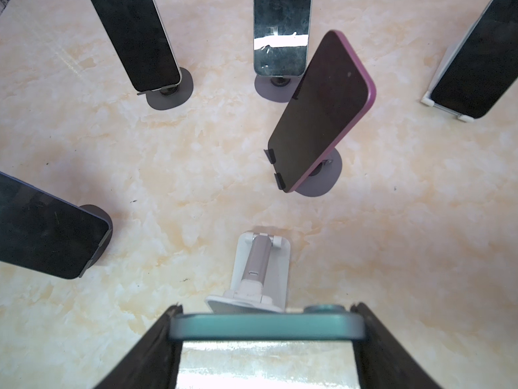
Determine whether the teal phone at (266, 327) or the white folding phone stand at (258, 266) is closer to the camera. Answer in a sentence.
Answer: Looking at the teal phone at (266, 327) and the white folding phone stand at (258, 266), the camera sits closer to the teal phone.
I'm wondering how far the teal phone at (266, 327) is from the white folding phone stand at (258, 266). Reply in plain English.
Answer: Straight-line distance, the white folding phone stand at (258, 266) to the teal phone at (266, 327): 15.3 cm.
